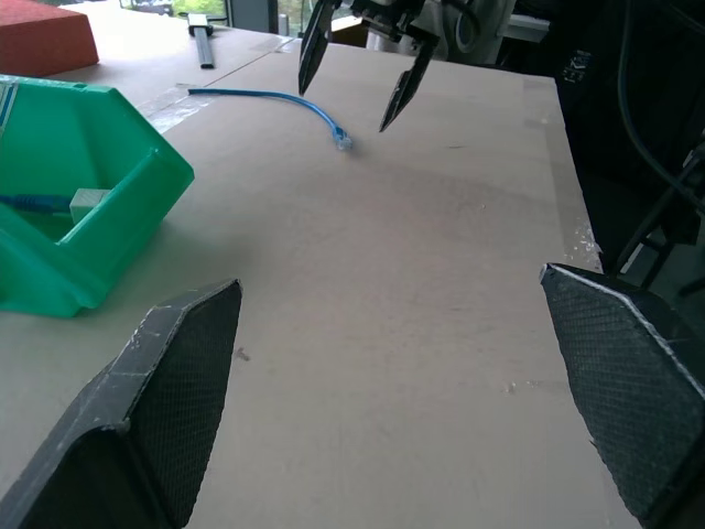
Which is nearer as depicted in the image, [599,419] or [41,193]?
[599,419]

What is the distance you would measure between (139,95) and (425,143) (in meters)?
0.293

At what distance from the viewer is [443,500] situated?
0.153m

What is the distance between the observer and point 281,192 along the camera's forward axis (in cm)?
30.3

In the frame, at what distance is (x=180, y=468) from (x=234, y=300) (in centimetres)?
3.7

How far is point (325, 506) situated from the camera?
0.149m

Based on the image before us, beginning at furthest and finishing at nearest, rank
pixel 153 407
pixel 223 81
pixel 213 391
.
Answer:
pixel 223 81 → pixel 213 391 → pixel 153 407

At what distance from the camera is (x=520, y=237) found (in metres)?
0.287

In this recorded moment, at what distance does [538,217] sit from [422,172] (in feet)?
0.304

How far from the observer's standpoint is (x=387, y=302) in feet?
0.747

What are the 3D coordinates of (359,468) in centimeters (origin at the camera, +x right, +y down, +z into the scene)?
(0.2, 7.6, 16.0)

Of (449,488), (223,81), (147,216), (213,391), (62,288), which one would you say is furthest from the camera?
(223,81)

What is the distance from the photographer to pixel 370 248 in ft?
0.855

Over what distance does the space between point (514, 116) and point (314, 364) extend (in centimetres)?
38.7

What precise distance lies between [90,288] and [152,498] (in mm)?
156

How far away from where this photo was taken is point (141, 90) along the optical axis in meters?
0.446

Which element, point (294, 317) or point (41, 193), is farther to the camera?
point (41, 193)

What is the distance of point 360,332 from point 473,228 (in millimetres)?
122

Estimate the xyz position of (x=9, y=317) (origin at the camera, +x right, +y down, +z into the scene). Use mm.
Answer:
(-158, 24, 196)

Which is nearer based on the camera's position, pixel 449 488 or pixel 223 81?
pixel 449 488

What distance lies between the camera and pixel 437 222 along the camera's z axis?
29.0 centimetres

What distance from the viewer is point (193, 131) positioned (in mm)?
376

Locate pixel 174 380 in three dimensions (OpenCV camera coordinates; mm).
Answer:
(-28, 18, 67)
